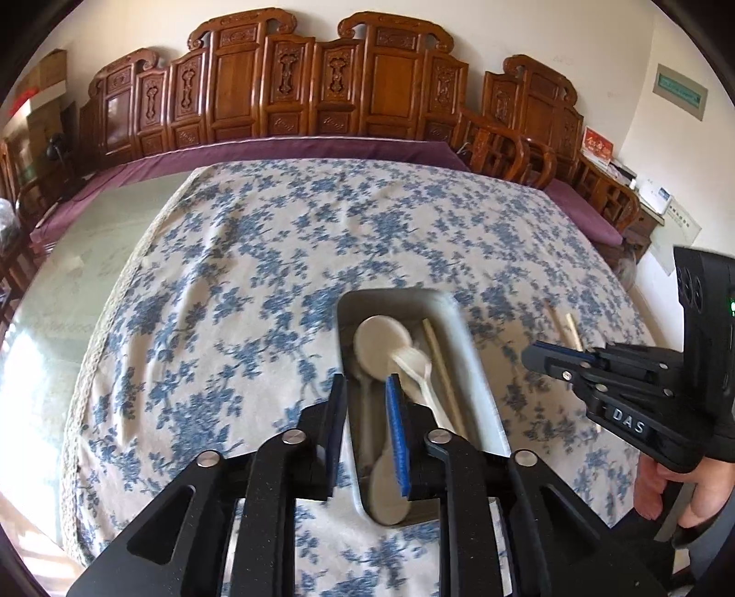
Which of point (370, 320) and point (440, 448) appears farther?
point (370, 320)

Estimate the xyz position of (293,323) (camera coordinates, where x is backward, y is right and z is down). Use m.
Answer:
(-0.301, -0.080, 0.011)

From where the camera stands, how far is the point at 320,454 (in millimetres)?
76

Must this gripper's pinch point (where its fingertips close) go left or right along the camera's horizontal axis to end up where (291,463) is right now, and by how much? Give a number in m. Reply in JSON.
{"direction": "left", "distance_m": 0.021}

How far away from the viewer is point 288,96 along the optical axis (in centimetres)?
92.0

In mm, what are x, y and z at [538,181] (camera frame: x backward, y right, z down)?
(-764, 586, -450)

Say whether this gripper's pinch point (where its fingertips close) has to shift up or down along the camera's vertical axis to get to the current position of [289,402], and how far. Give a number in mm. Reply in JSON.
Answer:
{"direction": "down", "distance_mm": 48}

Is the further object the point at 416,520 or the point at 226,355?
the point at 226,355

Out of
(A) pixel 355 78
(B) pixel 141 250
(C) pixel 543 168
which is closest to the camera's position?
(B) pixel 141 250

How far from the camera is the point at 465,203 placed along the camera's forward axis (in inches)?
20.88

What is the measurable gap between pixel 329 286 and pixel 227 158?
2.894 ft

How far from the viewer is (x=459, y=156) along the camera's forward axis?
3.419ft

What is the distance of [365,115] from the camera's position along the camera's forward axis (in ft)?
3.348

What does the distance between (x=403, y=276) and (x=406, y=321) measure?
7.9cm

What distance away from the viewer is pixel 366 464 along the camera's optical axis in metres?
0.217

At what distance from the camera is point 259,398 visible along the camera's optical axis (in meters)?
0.243

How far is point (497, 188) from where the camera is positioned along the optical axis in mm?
627

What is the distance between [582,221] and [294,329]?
114.2cm

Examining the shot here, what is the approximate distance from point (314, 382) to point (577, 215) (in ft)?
3.838

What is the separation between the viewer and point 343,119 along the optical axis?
1023 millimetres

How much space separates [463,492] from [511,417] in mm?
247

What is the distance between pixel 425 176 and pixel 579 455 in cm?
61.2

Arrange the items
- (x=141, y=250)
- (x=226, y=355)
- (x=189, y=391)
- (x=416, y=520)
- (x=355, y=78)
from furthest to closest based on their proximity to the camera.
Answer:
(x=355, y=78)
(x=141, y=250)
(x=226, y=355)
(x=189, y=391)
(x=416, y=520)

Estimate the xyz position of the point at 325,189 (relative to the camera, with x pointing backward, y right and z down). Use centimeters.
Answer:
(-49.3, -7.9, -23.2)

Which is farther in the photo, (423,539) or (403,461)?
(423,539)

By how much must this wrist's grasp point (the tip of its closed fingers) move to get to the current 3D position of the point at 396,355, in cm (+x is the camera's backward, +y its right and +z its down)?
(-12.0, 2.6, 0.3)

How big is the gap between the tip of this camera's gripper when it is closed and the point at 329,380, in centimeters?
14.1
